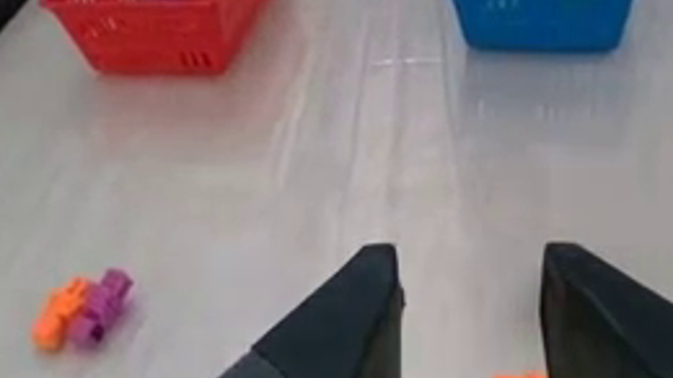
Query: please estimate depth for the surface at column 151, row 324
Round it.
Result: about 38cm
Query: Where along the depth axis is the surface at column 495, row 332, counting from the camera? Round it.
Result: about 34cm
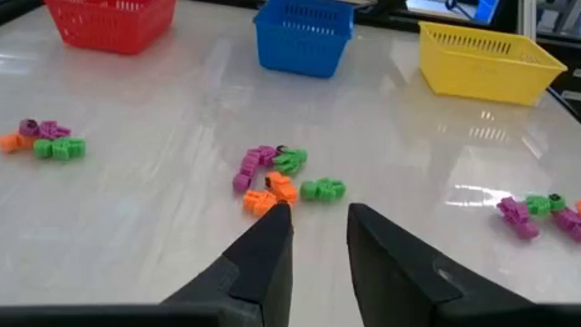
Query: please estimate depth for the surface at column 10, row 302
Round it.
Result: about 20cm
Query: Where along the depth axis is the surface at column 489, row 151, counting from the camera? Round it.
Result: about 41cm
